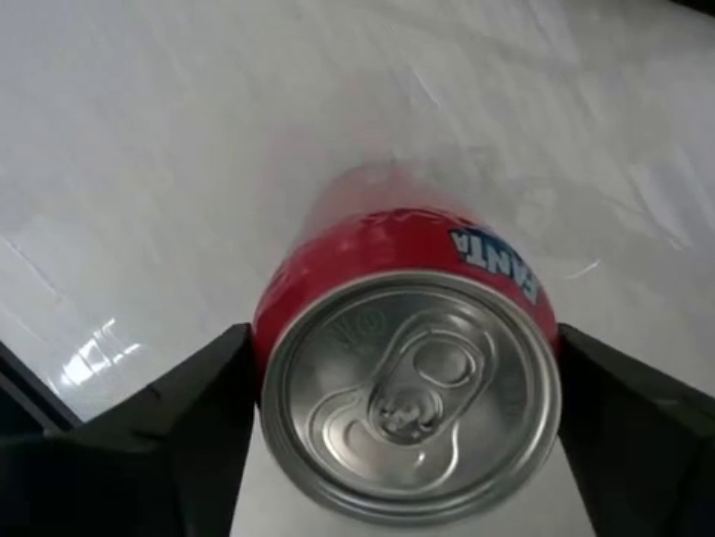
<question>Depth reading at the surface at (x=194, y=431)?</question>
<answer>Around 6.6 cm</answer>
<question>How far off is the surface at (x=609, y=133) from whoever took this picture?</question>
<answer>Around 18.8 cm</answer>
<question>What's the distance to the surface at (x=496, y=97) from the camera position?</question>
<answer>Around 18.5 cm</answer>
<question>Tell me how far it is between the surface at (x=243, y=187) and the surface at (x=273, y=249).</question>
<answer>Around 2.9 cm</answer>
<question>Roughly how far is the surface at (x=496, y=97) from the surface at (x=298, y=58) in the actual scene?</question>
<answer>Around 7.7 cm</answer>
<question>does the surface at (x=230, y=106) sit further than 9.5 cm away from the lens
Answer yes or no.</question>
<answer>Yes</answer>
